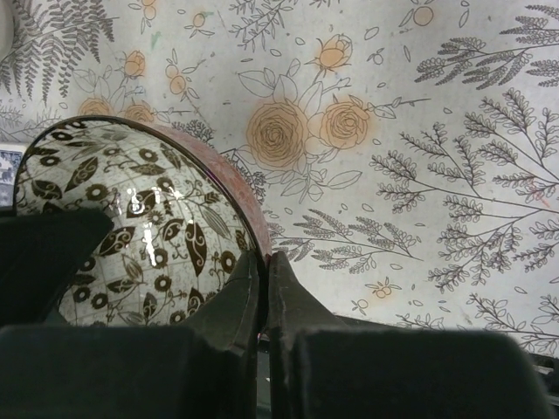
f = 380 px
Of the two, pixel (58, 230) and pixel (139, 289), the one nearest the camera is pixel (58, 230).
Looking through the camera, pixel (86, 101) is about 27.8cm away.
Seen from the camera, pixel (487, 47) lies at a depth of 18.2cm.
